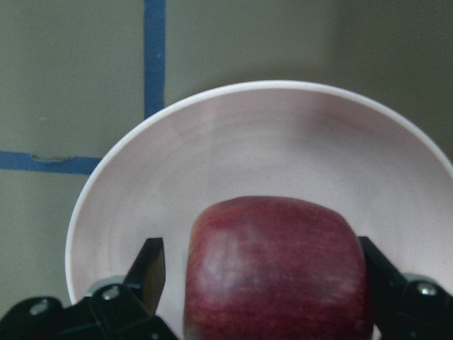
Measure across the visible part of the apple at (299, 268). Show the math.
Physical span ≈ 6.3 cm
Endpoints: (187, 268), (365, 268)
Apparent span = 365 - 187 = 178 px
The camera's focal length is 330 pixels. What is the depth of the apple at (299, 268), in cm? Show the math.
Depth = focal length × physical span / apparent span = 330 × 6.3 / 178 = 11.7 cm
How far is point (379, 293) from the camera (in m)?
0.118
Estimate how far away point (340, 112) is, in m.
0.144
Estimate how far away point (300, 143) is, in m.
0.159
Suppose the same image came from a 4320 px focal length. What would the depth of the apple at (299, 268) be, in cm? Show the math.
Depth = focal length × physical span / apparent span = 4320 × 6.3 / 178 = 152.9 cm
